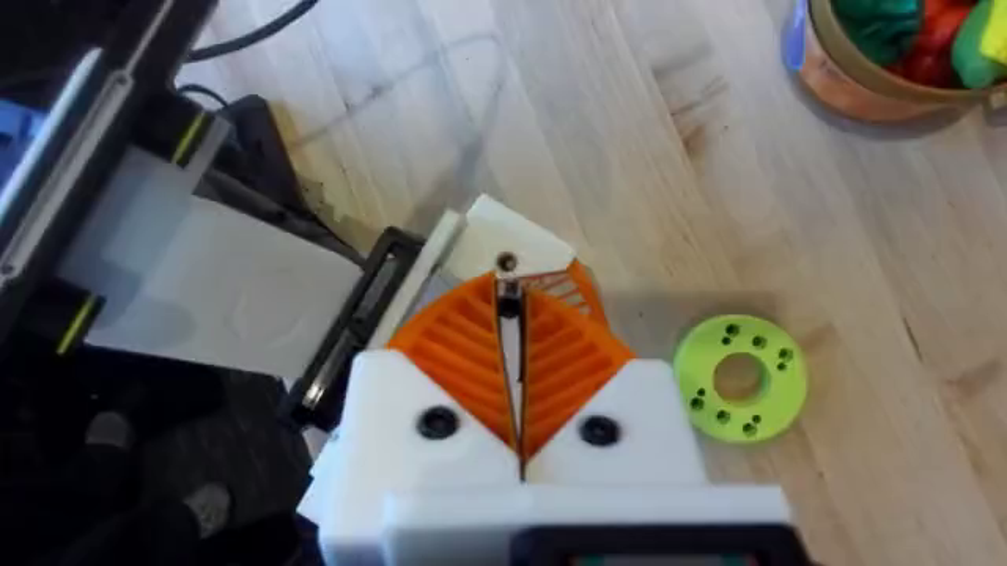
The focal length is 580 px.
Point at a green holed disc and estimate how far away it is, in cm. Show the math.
Pixel: (732, 338)
Edges: (725, 315), (760, 439)
Span in the image = sqrt((760 - 725)**2 + (439 - 315)**2) = 129 px
Physical span ~ 8.8 cm
Depth = focal length * physical span / span in the image = 580 * 8.8 / 129 = 39.6 cm
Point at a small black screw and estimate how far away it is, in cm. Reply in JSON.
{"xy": [600, 430], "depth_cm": 14.6}
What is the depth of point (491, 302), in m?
0.179
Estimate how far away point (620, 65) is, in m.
0.431
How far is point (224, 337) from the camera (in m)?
0.212
